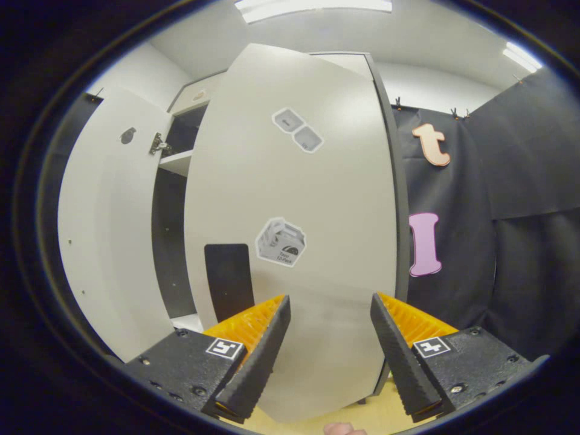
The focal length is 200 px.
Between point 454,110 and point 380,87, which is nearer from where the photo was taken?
point 380,87

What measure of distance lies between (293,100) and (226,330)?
0.331m

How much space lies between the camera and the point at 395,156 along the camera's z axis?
252 mm

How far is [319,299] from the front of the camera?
22.9cm

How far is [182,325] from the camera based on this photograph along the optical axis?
1.128 ft

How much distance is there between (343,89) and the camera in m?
0.264

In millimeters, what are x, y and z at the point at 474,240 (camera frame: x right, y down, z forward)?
(849, 117, 586)

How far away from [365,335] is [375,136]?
1.145 ft

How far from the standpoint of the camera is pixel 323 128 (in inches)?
9.97

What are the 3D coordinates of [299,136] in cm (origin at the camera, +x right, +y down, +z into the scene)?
(1.0, -12.9, 25.0)

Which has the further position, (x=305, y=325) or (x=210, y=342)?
(x=305, y=325)

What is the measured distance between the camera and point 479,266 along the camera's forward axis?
0.556m

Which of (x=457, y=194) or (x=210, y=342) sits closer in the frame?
(x=210, y=342)

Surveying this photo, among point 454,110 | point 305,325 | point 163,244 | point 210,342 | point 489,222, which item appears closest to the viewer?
point 210,342

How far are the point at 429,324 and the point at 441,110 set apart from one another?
1.328 meters

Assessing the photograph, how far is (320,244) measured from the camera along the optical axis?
236mm

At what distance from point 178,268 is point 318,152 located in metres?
0.460

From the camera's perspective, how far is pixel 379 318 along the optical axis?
0.106 m

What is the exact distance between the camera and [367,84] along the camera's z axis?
267 millimetres

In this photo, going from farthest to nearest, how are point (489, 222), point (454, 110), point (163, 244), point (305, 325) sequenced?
point (454, 110)
point (489, 222)
point (163, 244)
point (305, 325)

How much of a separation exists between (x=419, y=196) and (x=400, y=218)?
2.050 feet

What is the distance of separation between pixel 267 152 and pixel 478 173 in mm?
1053

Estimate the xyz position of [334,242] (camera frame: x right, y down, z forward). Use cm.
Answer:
(5.5, 3.6, 23.7)
